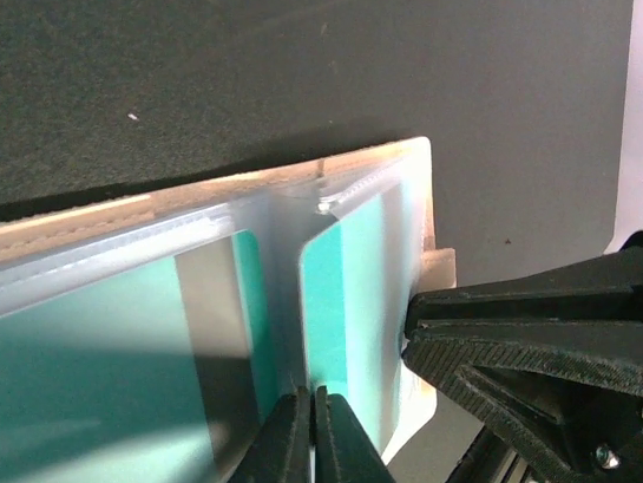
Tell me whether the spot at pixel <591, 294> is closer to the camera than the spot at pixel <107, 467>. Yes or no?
no
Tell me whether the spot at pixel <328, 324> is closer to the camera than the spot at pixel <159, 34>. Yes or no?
no
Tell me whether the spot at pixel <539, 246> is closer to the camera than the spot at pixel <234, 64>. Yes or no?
no
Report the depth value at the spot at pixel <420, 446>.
0.182 meters
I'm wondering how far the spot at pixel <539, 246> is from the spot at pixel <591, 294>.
0.170 meters
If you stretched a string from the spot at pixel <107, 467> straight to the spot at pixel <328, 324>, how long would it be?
0.052 meters
